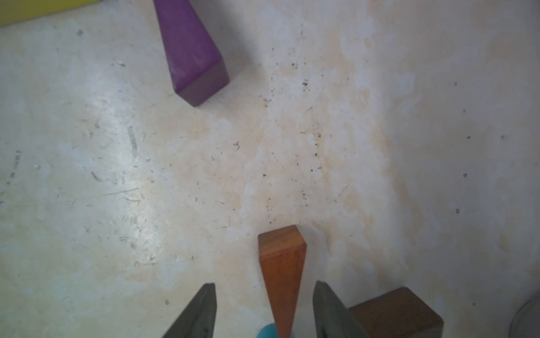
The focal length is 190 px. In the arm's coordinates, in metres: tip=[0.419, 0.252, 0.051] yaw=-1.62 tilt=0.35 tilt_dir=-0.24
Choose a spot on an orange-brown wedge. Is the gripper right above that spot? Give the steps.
Orange-brown wedge: pixel (281, 269)
Spot straight below the gripper: (266, 277)
Error right in the picture: about 0.009 m
Error up in the picture: about 0.003 m
Picture right, in the arm's axes = (cos(yaw), sin(yaw)) = (cos(-1.62), sin(-1.62)) = (-0.049, -0.999)
Picture up, in the arm's axes = (-sin(yaw), cos(yaw)) = (0.999, -0.049)
Move = error right * picture right + error up * picture up = 0.009 * (-0.049, -0.999) + 0.003 * (0.999, -0.049) = (0.003, -0.009) m
Target = tip + move = (0.419, 0.252) + (0.003, -0.009) = (0.422, 0.243) m
Distance to move = sqrt(0.003^2 + (-0.009)^2) = 0.009 m
Lined up (within 0.02 m)? 0.009 < 0.02, so yes
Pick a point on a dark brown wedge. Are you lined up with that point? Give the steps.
Dark brown wedge: pixel (397, 313)
Spot straight below the gripper: (266, 277)
Error right in the picture: about 0.089 m
Error up in the picture: about -0.036 m
Picture right, in the arm's axes = (cos(yaw), sin(yaw)) = (cos(-1.62), sin(-1.62)) = (-0.049, -0.999)
Picture up, in the arm's axes = (-sin(yaw), cos(yaw)) = (0.999, -0.049)
Move = error right * picture right + error up * picture up = 0.089 * (-0.049, -0.999) + (-0.036) * (0.999, -0.049) = (-0.040, -0.087) m
Target = tip + move = (0.419, 0.252) + (-0.040, -0.087) = (0.379, 0.165) m
Distance to move = sqrt((-0.040)^2 + (-0.087)^2) = 0.096 m
Lined up (within 0.02 m)? 0.096 >= 0.02, so no
